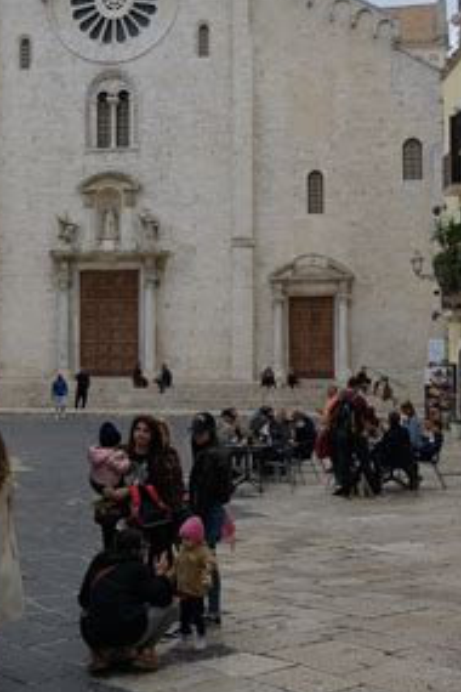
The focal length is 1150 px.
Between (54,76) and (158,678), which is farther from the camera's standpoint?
(54,76)

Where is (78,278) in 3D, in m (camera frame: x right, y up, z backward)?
(-4.99, 2.24, -37.56)

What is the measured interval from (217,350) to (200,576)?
2976 centimetres

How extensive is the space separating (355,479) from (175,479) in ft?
28.8

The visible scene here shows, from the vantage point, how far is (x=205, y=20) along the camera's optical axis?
123 feet

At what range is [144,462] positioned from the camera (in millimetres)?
7516

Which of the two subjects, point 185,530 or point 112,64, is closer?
point 185,530

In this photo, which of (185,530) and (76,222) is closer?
(185,530)

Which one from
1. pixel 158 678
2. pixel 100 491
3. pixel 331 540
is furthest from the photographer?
pixel 331 540

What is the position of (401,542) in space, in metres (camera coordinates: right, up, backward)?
(1.65, -1.91, -11.46)

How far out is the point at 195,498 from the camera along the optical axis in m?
7.84

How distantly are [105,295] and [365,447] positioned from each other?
22.7 meters

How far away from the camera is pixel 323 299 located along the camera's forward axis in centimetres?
3670

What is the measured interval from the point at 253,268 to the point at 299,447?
61.7 feet

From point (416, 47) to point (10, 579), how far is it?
37.7 m

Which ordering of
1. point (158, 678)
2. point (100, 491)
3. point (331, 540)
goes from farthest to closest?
point (331, 540) → point (100, 491) → point (158, 678)

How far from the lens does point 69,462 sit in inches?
804

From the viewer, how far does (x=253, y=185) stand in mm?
37056

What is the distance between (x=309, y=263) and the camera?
3656 cm

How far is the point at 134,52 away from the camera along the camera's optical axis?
38.0m

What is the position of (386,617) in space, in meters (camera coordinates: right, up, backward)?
(1.05, -1.83, -7.96)

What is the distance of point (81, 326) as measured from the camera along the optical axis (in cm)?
3747

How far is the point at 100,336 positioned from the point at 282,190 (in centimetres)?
754
